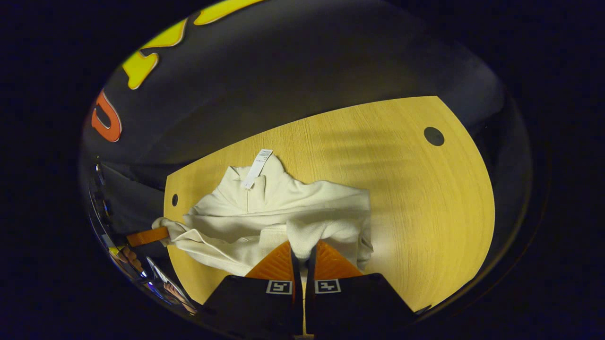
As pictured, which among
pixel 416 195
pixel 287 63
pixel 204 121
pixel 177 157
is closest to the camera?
pixel 287 63

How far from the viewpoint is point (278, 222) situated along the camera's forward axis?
0.872ft

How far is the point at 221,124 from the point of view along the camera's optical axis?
1.015 ft

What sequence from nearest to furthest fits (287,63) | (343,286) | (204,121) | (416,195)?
(343,286), (287,63), (416,195), (204,121)

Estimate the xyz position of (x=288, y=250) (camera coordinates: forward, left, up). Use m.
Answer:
(0.115, 0.013, -0.076)

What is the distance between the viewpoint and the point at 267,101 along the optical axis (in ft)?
0.905

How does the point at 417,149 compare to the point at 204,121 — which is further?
the point at 204,121

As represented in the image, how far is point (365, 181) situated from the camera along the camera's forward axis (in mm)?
259

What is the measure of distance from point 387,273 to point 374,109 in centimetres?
39.9

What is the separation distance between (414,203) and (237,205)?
361 millimetres

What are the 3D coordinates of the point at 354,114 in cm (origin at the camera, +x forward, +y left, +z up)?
(31.8, -12.0, 15.8)

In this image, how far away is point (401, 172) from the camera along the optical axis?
241mm

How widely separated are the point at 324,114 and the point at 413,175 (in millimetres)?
256

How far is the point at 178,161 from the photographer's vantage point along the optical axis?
1.350 feet

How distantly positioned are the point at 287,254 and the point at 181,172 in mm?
585

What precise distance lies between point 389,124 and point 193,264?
70.0 cm

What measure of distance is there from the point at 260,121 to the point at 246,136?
71 mm

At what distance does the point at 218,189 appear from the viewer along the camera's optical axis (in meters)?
0.345

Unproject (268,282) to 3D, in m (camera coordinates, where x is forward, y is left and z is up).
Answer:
(0.063, 0.020, -0.070)

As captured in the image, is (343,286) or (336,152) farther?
(336,152)

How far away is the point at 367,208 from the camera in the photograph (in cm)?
22.8

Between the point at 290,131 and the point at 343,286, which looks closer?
the point at 343,286

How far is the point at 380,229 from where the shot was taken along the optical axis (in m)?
0.218
